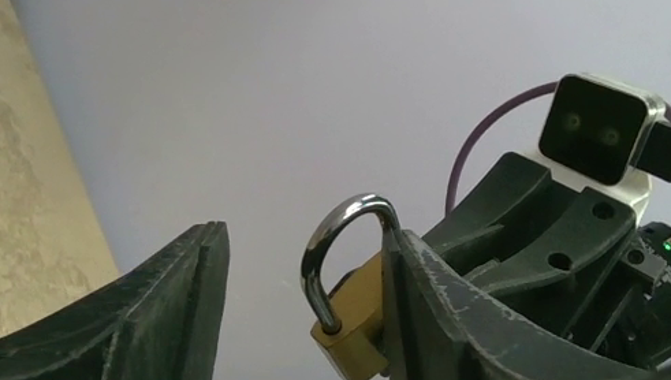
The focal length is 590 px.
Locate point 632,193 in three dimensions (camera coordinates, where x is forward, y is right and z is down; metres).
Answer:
(0.252, 0.128, 0.001)

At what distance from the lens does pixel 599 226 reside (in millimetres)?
222

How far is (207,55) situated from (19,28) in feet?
0.784

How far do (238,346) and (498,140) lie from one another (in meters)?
0.416

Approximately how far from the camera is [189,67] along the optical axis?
0.779 meters

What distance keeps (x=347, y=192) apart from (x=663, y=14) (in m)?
0.474

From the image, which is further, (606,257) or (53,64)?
(53,64)

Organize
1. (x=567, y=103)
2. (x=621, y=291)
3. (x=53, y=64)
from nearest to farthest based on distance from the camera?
(x=621, y=291)
(x=567, y=103)
(x=53, y=64)

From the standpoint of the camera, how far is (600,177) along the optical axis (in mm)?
259

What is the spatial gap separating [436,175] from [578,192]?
1.664 feet

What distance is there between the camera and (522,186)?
0.779 ft

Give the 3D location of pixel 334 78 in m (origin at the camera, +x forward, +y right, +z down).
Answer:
(0.765, -0.002, -0.147)

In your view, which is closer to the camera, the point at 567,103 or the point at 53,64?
the point at 567,103

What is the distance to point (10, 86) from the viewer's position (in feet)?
2.122

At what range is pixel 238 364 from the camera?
2.436 ft

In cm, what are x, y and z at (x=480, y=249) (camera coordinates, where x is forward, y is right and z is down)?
(21.0, 5.1, 2.1)

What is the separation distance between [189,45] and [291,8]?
148 millimetres

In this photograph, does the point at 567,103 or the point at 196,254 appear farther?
the point at 567,103

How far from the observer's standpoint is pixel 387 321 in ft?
0.467

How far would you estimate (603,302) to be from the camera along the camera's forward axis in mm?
235

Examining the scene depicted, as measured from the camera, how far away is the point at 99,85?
30.90 inches

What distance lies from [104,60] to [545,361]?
2.685 ft

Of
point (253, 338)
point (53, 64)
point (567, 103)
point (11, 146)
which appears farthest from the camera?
point (53, 64)
